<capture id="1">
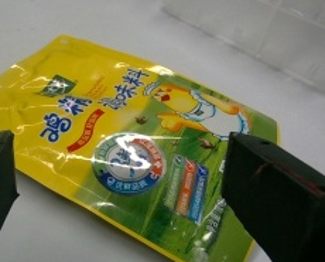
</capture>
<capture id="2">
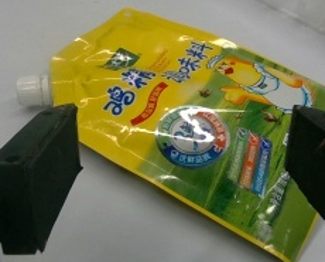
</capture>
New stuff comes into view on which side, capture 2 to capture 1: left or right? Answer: Right.
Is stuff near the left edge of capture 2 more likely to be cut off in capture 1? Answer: Yes.
